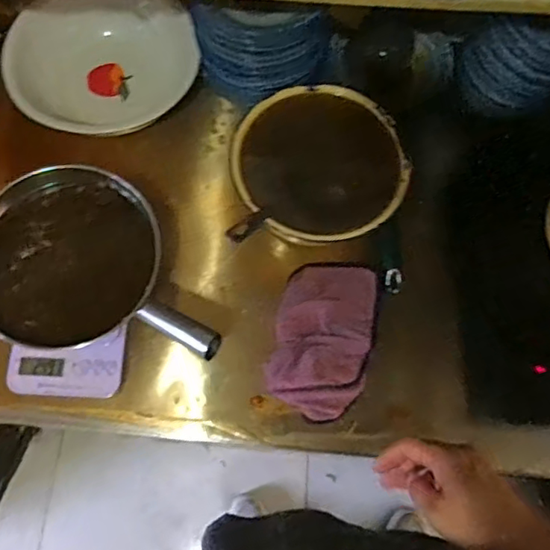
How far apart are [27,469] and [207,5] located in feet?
3.902

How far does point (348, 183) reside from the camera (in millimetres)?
834

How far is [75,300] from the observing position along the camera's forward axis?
2.053 ft

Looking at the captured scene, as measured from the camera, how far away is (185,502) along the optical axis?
4.694 feet

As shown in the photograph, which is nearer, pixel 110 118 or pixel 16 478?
pixel 110 118

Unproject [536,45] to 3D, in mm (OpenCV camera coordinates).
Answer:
(300, -267, 665)

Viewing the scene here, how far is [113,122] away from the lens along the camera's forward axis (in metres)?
0.801

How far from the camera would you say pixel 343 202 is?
33.46 inches

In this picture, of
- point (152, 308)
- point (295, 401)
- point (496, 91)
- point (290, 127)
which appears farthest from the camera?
point (290, 127)

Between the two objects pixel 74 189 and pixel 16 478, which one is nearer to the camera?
pixel 74 189

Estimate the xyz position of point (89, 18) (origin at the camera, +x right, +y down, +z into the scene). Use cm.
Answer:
(-25.5, -35.6, 73.2)

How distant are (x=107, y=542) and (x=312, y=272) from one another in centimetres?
104.5

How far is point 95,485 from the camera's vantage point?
141.0 cm

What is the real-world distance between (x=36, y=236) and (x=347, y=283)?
0.376 meters

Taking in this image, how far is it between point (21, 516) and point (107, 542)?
0.705 feet

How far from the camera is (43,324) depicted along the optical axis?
61.2 cm

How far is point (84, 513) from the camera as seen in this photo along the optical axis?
139.0cm

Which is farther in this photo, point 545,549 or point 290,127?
point 290,127

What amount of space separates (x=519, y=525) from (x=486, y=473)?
0.129ft

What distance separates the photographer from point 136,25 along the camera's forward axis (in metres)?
0.746

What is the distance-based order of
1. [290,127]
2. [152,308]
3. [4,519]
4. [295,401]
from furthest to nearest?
1. [4,519]
2. [290,127]
3. [295,401]
4. [152,308]

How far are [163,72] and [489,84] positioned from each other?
44.0 cm

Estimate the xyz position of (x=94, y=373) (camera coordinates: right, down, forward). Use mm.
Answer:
(-213, 115, 656)
